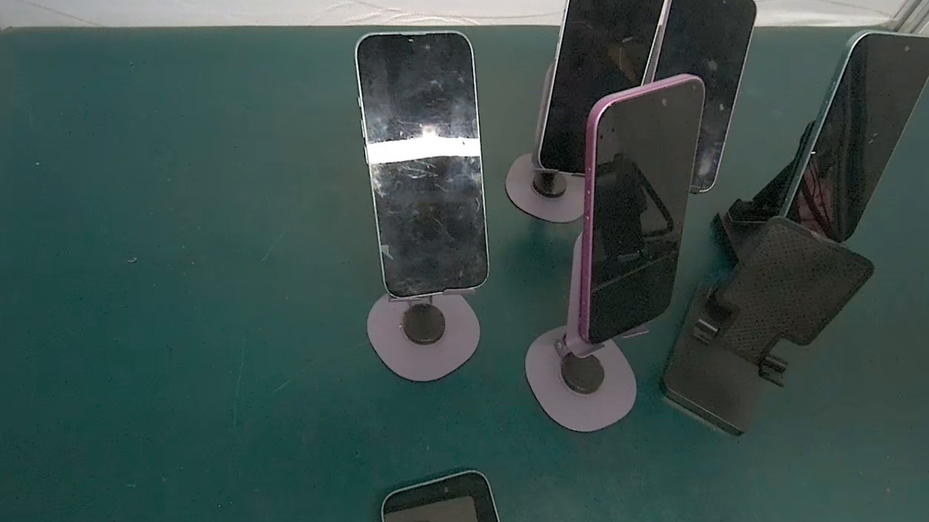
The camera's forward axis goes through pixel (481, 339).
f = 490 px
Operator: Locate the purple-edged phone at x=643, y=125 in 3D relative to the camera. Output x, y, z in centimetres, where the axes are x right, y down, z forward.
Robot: [8.6, -9.6, 25.3]
